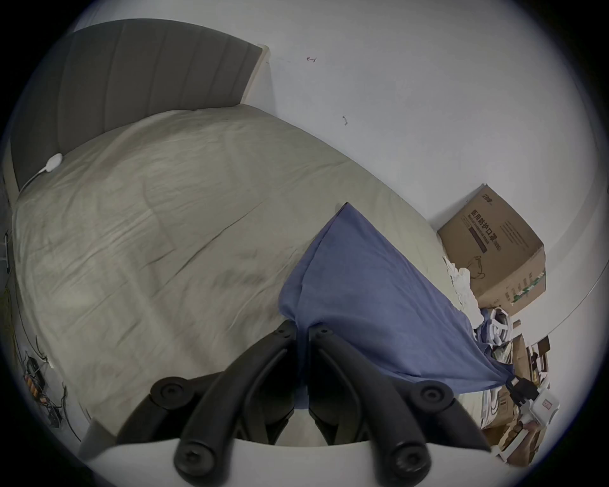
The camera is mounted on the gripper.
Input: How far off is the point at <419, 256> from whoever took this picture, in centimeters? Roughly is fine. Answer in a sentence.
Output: From where the picture was taken, the point at <419, 256> is about 55 centimeters away.
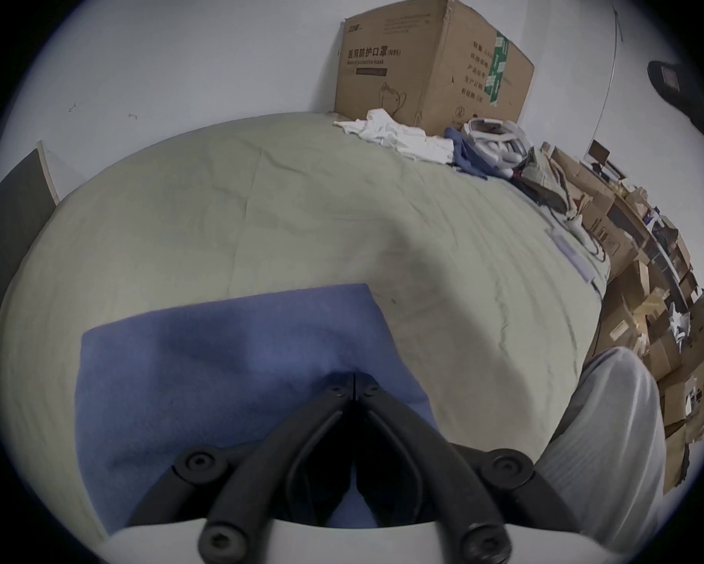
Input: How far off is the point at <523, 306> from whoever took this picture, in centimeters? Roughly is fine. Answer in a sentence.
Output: From where the picture was taken, the point at <523, 306> is about 20 centimeters away.
